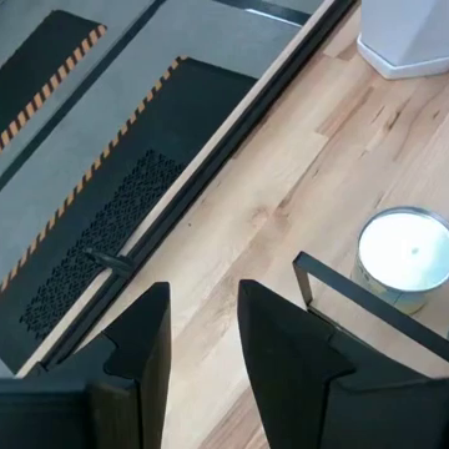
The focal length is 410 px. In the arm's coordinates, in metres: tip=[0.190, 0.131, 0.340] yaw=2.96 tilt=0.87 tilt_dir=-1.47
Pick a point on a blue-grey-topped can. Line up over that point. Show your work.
Blue-grey-topped can: at (409, 248)
Where the gripper would land: (287, 399)
Error right in the picture: about 0.110 m
Error up in the picture: about 0.090 m
Picture right, in the arm's axes = (cos(yaw), sin(yaw)) = (cos(2.96), sin(2.96)) = (-0.984, 0.181)
Picture up, in the arm's axes = (-sin(yaw), cos(yaw)) = (-0.181, -0.984)
Move = error right * picture right + error up * picture up = 0.110 * (-0.984, 0.181) + 0.090 * (-0.181, -0.984) = (-0.125, -0.069) m
New position = tip + move = (0.190, 0.131) + (-0.125, -0.069) = (0.065, 0.062) m
Distance to move = sqrt((-0.125)^2 + (-0.069)^2) = 0.143 m
Lined up to begin with (within 0.02 m)? 0.143 >= 0.02, so no
